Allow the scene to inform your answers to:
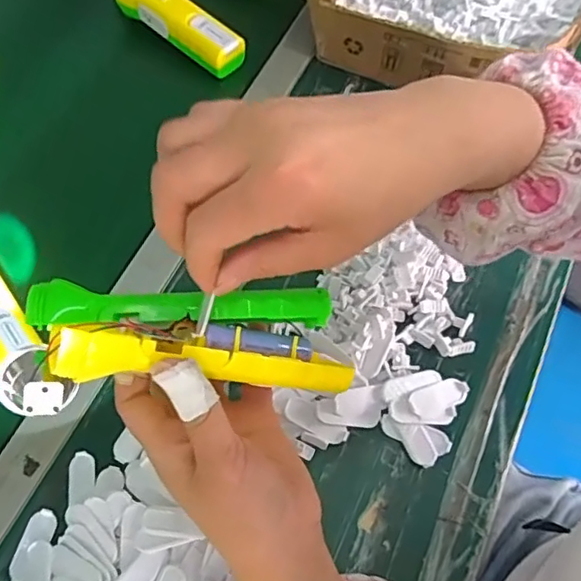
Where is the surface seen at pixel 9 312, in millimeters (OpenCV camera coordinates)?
(-223, 18, 442)

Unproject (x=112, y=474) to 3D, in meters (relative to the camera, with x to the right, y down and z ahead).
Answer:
(-0.129, 0.133, 0.399)

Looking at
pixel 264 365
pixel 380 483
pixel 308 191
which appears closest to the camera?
pixel 308 191

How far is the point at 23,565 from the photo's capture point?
1.180ft

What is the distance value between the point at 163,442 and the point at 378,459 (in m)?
0.193

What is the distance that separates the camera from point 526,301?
1.659 feet

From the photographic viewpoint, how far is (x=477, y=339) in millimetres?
480

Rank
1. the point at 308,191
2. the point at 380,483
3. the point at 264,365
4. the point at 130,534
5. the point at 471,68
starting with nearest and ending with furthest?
the point at 308,191, the point at 264,365, the point at 130,534, the point at 380,483, the point at 471,68

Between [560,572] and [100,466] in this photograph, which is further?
[100,466]

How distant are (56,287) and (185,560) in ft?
0.636

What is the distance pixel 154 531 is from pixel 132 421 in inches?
4.23

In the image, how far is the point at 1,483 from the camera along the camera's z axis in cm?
39.5

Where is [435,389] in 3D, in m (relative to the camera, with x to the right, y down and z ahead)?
(0.108, 0.077, 0.452)

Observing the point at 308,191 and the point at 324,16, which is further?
the point at 324,16

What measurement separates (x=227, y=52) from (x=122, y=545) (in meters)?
0.491

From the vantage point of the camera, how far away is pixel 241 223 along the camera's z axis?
246 millimetres

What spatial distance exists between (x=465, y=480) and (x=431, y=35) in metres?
0.399

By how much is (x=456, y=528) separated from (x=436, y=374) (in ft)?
0.369

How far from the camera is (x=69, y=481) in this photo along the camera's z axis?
1.284ft

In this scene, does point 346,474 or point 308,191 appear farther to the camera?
point 346,474

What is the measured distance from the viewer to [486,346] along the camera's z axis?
477 mm

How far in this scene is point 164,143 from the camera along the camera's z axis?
26.1 centimetres

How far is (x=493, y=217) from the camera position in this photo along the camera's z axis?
325mm
